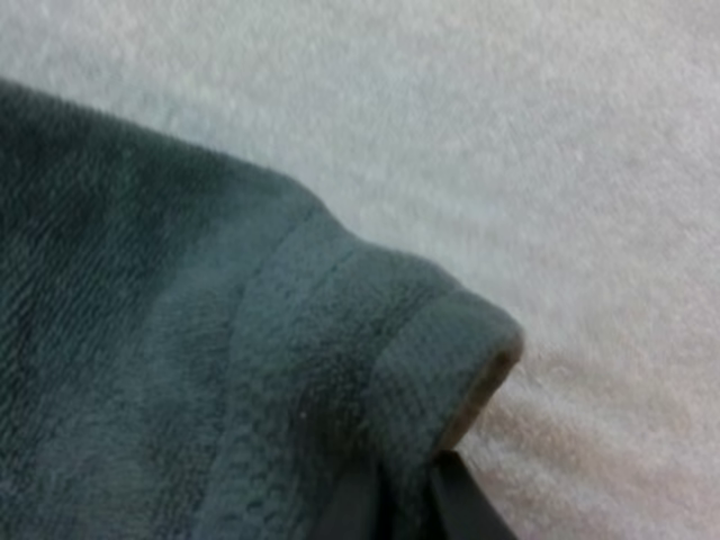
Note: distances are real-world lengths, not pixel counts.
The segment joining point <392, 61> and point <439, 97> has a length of 3 centimeters.
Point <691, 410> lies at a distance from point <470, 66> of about 22 centimeters.
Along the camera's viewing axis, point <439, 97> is 38 centimeters out.
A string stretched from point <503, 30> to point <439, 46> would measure 4 centimeters.
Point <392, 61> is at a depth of 38 centimeters.
